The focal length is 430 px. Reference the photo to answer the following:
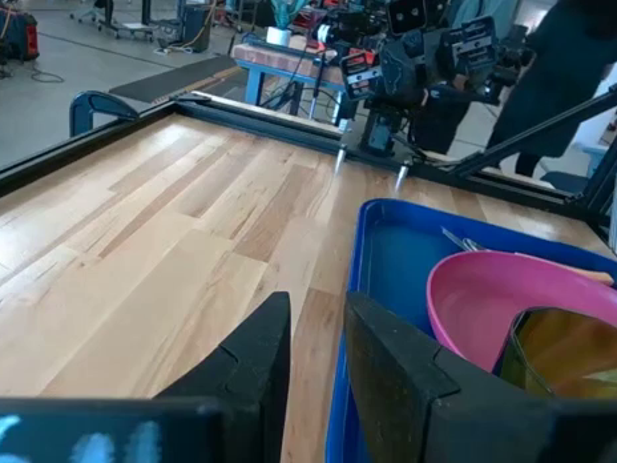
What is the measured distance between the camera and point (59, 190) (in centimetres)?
45.5

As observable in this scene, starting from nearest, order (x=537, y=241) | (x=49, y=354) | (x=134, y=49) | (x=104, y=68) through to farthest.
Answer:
1. (x=49, y=354)
2. (x=537, y=241)
3. (x=104, y=68)
4. (x=134, y=49)

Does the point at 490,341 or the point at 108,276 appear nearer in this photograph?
the point at 108,276

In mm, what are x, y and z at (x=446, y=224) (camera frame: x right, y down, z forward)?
(179, -9, 577)

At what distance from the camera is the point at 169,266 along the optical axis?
1.269ft

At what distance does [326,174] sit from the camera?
67.5cm

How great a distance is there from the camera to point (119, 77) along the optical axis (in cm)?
390.1

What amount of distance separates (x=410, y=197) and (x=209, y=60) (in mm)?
5122

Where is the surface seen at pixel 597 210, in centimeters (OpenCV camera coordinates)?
(47.4, -3.4, 73.1)

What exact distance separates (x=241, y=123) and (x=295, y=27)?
5.185 ft

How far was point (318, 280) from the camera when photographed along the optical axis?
426mm

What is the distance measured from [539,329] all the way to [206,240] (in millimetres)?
308

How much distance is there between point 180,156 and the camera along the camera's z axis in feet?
2.020

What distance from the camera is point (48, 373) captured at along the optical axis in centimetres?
26.4

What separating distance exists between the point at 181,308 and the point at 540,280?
36.5 centimetres

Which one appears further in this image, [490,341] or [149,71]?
[149,71]

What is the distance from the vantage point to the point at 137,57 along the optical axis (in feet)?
15.495

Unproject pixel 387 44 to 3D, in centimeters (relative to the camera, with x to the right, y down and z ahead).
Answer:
(9.6, -22.9, 53.7)

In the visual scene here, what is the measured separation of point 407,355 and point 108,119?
691 mm

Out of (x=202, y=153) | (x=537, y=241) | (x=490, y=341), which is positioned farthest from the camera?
(x=202, y=153)

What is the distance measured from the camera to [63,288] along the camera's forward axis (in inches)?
13.03

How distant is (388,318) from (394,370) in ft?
0.062

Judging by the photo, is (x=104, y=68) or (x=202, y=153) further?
(x=104, y=68)
